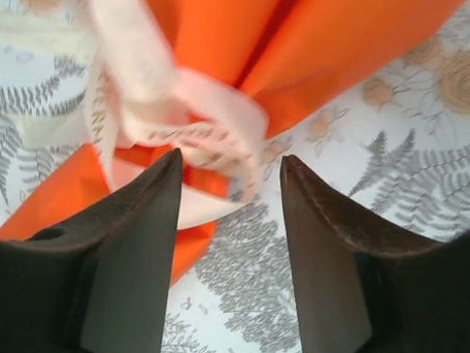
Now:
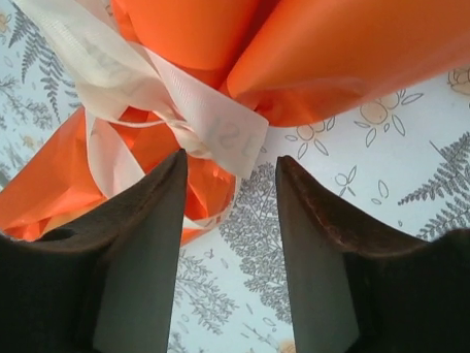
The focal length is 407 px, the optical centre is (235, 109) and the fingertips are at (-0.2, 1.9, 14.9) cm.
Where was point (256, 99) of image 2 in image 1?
[264, 102]
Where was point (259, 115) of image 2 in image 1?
[265, 117]
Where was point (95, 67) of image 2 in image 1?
[141, 82]
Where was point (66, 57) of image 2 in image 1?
[121, 70]
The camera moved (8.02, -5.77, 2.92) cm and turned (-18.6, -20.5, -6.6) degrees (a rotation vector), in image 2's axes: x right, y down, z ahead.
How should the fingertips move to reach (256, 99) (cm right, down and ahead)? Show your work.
Same point in image 1: (264, 102)
Lens distortion: small
With the camera's turn undone = (264, 102) rotated by (18.6, 20.5, 6.6) degrees = (439, -31)
Disparity in x = 439 − 256 = 183 px
Pixels from centre = 439 − 235 = 204 px
Depth = (focal length × move right − pixels from centre × move ahead) ÷ disparity = (407 × 8.02 − 204 × 2.92) ÷ 183 = (3264.14 − 595.68) ÷ 183 = 2668.46 ÷ 183 = 14.6 cm
Right of the camera = (x − centre x) × depth ÷ focal length = (256 − 235) × 14.6 ÷ 407 = 0.8 cm
Down from the camera = (y − centre y) × depth ÷ focal length = (99 − 109) × 14.6 ÷ 407 = -0.4 cm
From the fingertips = (right, down, depth) − fingertips = (0.8, -0.4, 14.6) − (-0.2, 1.9, 14.9) = (1.0, -2.3, -0.3) cm
If I closed now, would that point be between the fingertips? maybe
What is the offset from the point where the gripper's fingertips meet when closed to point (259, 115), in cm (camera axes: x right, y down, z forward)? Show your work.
Same point in image 1: (265, 117)
Lens distortion: small
With the camera's turn undone = (265, 117) rotated by (18.6, 20.5, 6.6) degrees = (436, -13)
Disparity in x = 436 − 259 = 177 px
Pixels from centre = 436 − 235 = 201 px
Depth = (focal length × move right − pixels from centre × move ahead) ÷ disparity = (407 × 8.02 − 201 × 2.92) ÷ 177 = (3264.14 − 586.92) ÷ 177 = 2677.22 ÷ 177 = 15.1 cm
Right of the camera = (x − centre x) × depth ÷ focal length = (259 − 235) × 15.1 ÷ 407 = 0.9 cm
Down from the camera = (y − centre y) × depth ÷ focal length = (115 − 109) × 15.1 ÷ 407 = 0.2 cm
From the fingertips = (right, down, depth) − fingertips = (0.9, 0.2, 15.1) − (-0.2, 1.9, 14.9) = (1.1, -1.7, 0.2) cm
If I closed now, would that point be between the fingertips? maybe
